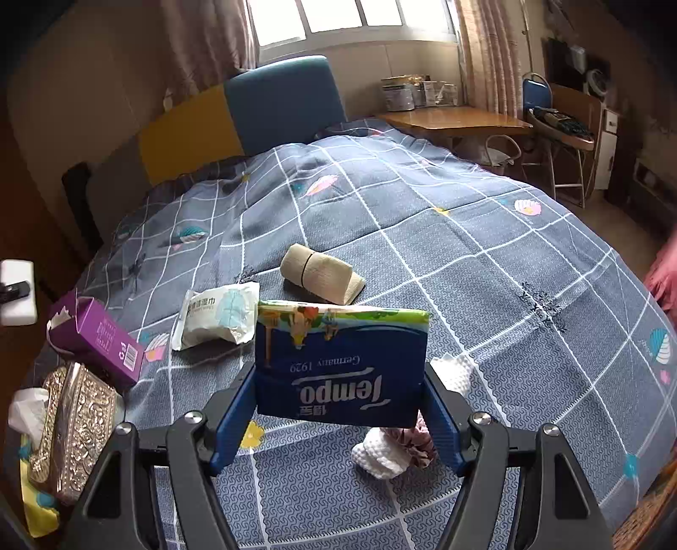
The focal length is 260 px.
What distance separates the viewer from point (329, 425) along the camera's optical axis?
0.202 m

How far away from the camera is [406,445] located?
0.480ft

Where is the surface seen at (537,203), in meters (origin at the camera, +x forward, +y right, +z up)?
(0.340, 0.357, 0.163)

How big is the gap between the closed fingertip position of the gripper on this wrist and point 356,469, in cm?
10.9

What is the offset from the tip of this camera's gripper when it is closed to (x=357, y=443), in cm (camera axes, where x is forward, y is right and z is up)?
(5.6, 1.5, -8.4)

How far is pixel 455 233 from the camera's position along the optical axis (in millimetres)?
325

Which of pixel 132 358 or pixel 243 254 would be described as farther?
pixel 243 254

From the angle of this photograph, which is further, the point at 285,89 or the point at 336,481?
the point at 285,89

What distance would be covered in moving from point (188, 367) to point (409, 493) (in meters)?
0.272

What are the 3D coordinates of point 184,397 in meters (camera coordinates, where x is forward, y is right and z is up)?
(0.246, -0.175, -0.117)

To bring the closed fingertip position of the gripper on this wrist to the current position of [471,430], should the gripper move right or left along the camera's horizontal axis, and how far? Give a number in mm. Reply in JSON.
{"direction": "right", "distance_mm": 40}

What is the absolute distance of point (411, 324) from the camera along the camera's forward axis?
3.70 inches

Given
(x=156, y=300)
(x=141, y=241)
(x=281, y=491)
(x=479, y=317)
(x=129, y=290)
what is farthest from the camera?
(x=141, y=241)

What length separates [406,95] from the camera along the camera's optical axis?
880 mm

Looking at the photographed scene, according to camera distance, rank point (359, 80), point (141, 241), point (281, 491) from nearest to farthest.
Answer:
point (281, 491)
point (141, 241)
point (359, 80)

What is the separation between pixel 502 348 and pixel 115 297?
709 millimetres

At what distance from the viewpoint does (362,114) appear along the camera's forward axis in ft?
3.316

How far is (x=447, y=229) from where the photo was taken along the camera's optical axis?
33.2 cm

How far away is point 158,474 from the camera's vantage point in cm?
17.6

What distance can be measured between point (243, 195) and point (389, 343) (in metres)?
0.587

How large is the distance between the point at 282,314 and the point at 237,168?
80.7 centimetres

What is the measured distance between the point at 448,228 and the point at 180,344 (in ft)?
1.280

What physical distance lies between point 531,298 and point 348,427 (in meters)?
0.235

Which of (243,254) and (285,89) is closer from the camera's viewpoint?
(243,254)

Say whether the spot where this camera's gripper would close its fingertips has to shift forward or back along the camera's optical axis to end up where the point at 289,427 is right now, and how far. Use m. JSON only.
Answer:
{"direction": "forward", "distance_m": 0.078}

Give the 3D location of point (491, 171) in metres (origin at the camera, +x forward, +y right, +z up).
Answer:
(0.747, 0.562, 0.448)

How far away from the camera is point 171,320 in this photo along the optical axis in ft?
1.111
